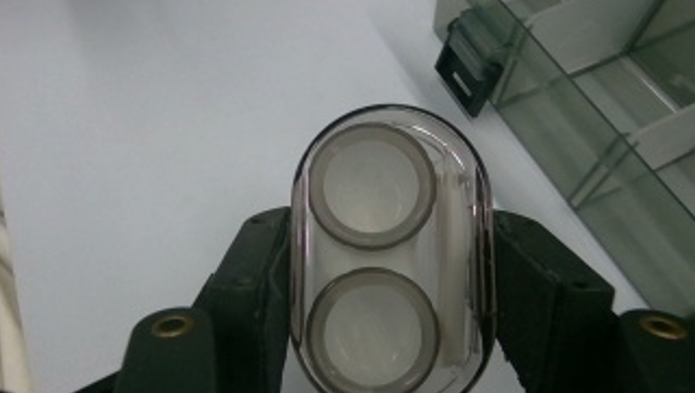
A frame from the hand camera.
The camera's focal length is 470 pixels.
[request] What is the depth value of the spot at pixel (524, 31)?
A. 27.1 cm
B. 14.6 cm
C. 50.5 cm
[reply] B
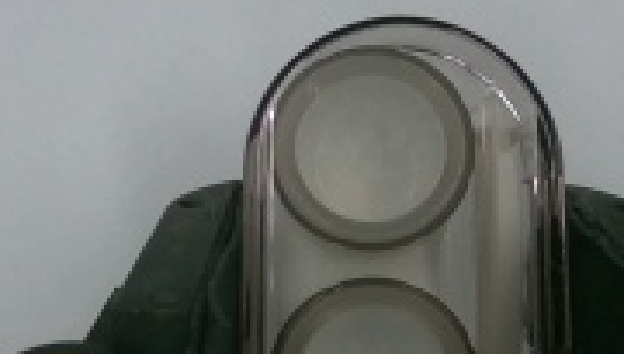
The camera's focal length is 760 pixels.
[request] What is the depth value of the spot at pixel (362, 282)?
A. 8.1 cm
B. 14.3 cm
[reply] A
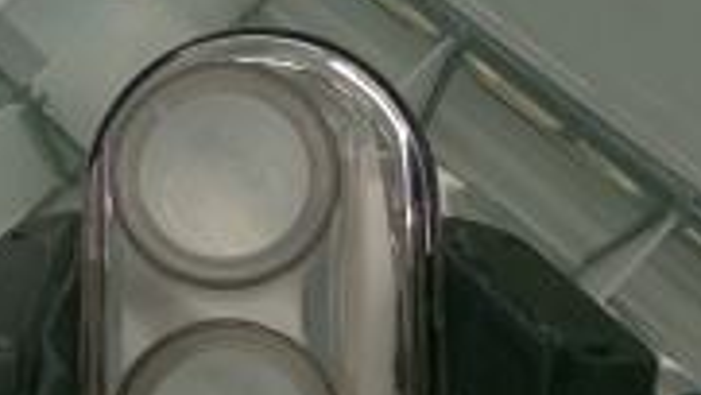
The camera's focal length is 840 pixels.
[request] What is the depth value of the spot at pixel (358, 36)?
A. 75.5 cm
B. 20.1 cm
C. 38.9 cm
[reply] B
